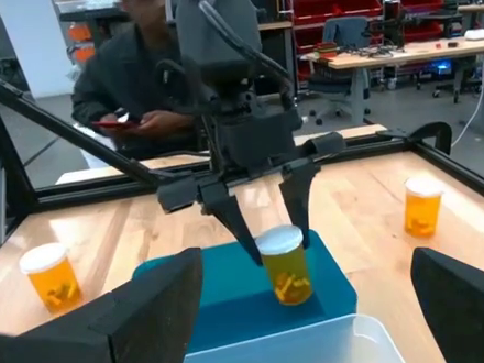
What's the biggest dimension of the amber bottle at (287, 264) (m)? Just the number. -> 0.08
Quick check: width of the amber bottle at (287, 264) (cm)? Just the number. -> 4
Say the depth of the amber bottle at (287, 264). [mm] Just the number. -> 325
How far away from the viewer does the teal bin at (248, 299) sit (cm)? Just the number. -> 38
